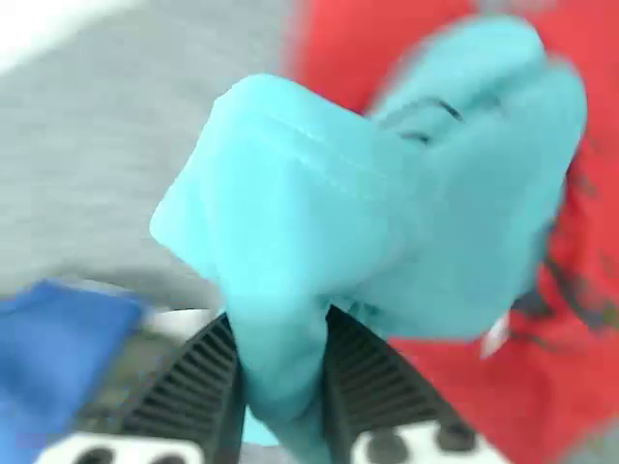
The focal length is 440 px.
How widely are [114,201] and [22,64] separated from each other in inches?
5.18

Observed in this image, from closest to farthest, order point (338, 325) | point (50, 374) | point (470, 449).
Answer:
1. point (470, 449)
2. point (338, 325)
3. point (50, 374)

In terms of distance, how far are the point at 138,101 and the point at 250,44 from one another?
9.2 cm

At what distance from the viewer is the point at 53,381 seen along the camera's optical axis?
226 mm

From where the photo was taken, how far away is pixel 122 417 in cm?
8.0

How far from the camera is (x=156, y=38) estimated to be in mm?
325

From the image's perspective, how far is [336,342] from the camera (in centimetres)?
10.7

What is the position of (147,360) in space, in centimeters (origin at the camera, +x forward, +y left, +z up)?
(25.2, 8.7, -7.6)

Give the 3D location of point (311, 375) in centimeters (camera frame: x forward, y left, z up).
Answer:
(10.3, -0.3, -3.5)

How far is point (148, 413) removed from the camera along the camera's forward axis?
0.268 ft

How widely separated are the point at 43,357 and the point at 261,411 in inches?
7.13

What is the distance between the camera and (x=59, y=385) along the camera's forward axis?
0.737ft

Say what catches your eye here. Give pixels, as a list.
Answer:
- teal shirt (387, 214)

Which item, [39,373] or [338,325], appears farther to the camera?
[39,373]

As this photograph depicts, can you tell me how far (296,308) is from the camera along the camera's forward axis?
3.66 inches

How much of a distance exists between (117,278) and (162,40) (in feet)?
0.59

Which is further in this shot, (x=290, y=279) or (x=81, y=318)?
(x=81, y=318)

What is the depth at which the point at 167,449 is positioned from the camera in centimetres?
7.2
